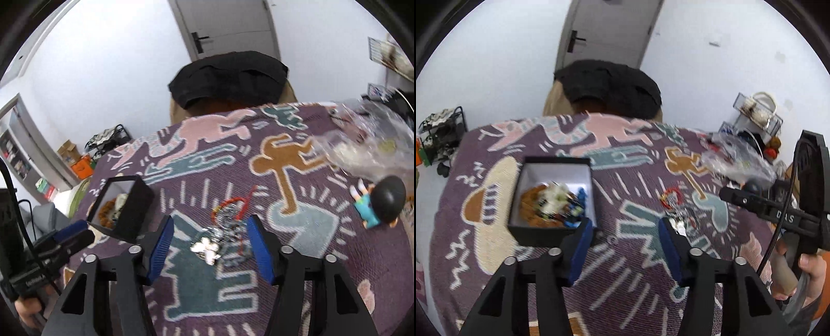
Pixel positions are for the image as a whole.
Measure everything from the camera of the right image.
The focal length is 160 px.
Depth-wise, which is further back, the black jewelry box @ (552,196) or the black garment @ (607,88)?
the black garment
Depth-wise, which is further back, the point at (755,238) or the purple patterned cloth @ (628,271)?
the point at (755,238)
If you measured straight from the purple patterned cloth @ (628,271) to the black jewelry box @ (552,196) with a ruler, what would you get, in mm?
143 mm
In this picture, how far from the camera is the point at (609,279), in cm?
17.2 cm
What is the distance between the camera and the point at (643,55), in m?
1.338 m
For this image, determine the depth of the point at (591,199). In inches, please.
7.9 in
